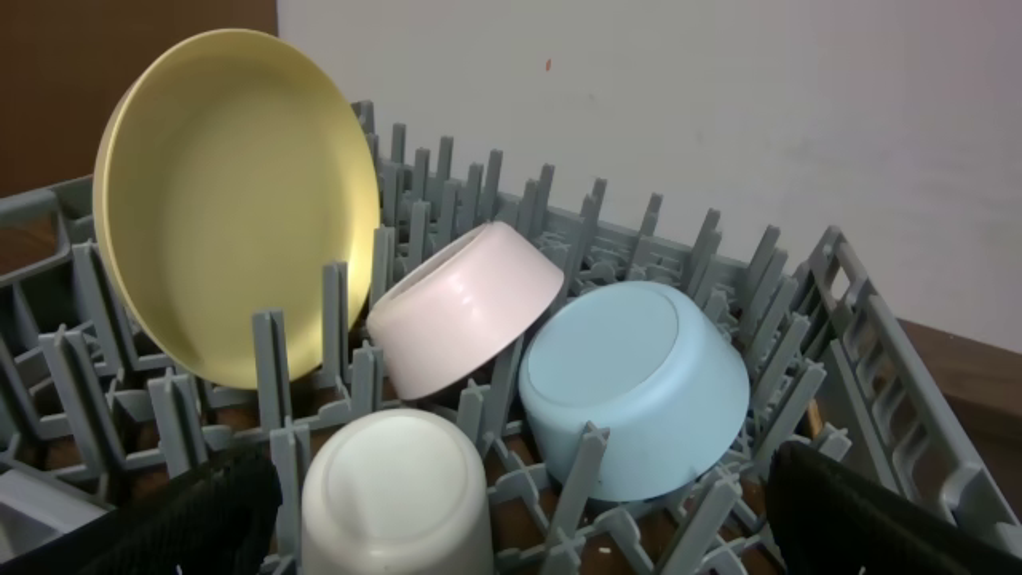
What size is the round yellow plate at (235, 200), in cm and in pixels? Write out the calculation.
Actual size ≈ 17.4 cm
Edge pixels: (235, 31), (235, 387)
Size in the image = 387 − 31 = 356 px
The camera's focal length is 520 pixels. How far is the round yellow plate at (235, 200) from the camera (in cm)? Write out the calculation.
Distance from the camera = focal length × actual size ÷ size in the image = 520 × 17.4 ÷ 356 = 25.4 cm
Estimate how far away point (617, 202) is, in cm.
59.8
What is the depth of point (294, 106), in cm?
29.9
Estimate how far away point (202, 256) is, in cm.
25.7
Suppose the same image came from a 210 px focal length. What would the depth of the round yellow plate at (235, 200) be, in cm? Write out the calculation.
Distance from the camera = focal length × actual size ÷ size in the image = 210 × 17.4 ÷ 356 = 10.3 cm
